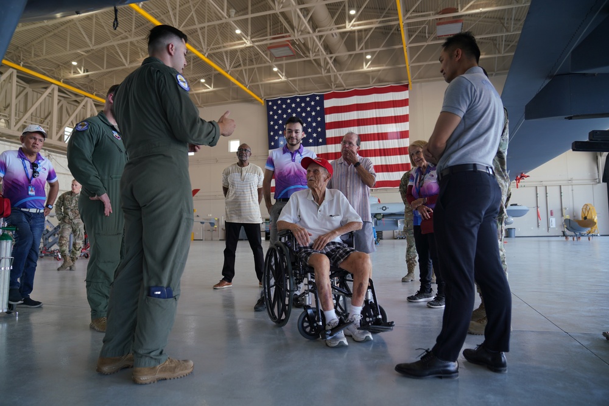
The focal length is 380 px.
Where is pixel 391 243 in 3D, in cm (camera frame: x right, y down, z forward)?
(297, 140, 1295)

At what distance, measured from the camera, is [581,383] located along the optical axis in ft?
4.96

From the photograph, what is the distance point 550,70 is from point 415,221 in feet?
6.04

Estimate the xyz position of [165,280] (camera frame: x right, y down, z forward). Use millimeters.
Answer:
(-593, 331, 1622)

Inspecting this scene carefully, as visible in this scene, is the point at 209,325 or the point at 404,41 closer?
the point at 209,325

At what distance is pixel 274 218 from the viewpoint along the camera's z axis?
3.33 m

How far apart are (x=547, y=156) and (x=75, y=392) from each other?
8.48 meters

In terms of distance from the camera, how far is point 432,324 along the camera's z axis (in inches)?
98.7

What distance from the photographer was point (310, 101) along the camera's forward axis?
17078 mm

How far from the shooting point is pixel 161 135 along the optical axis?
167cm

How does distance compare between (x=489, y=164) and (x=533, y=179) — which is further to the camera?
(x=533, y=179)

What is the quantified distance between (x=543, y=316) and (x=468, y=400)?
1.61 meters

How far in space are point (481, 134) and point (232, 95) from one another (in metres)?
19.2

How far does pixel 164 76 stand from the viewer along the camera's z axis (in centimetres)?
166

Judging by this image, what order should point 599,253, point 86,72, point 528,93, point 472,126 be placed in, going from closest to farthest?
point 472,126
point 528,93
point 599,253
point 86,72

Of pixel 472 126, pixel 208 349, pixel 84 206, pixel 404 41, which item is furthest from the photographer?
pixel 404 41

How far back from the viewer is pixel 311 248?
7.79 feet

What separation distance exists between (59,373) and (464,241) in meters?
1.85

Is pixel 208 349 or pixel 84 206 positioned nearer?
pixel 208 349

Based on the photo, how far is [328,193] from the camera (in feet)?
8.28

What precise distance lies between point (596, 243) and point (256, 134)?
1409 cm

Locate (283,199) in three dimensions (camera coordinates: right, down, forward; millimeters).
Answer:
(-186, -27, 3361)

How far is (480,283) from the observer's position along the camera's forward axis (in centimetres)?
176
